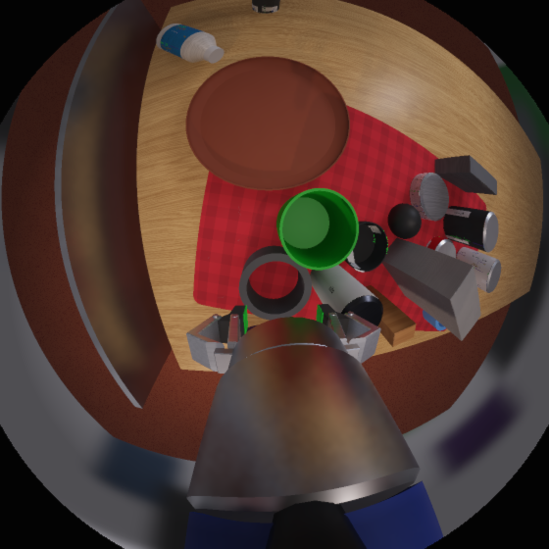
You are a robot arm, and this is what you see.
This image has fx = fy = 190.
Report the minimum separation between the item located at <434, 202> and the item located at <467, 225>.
About 0.03 m
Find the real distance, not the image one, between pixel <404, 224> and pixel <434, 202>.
About 0.10 m
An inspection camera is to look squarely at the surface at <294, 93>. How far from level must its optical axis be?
About 90°
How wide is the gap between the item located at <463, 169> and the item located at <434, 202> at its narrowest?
About 0.02 m
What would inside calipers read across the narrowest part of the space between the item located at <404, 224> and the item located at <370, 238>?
About 0.02 m
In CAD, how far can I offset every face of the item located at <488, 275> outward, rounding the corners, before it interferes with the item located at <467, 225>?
About 0.04 m
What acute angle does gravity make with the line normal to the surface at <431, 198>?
About 0°
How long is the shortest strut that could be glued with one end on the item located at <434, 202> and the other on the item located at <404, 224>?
About 0.02 m
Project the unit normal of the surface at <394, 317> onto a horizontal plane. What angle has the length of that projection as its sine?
About 90°
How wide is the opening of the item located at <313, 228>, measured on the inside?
About 0.08 m
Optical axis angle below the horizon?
About 70°
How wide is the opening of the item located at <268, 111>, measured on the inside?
About 0.23 m
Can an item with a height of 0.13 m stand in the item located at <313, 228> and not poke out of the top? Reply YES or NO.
NO
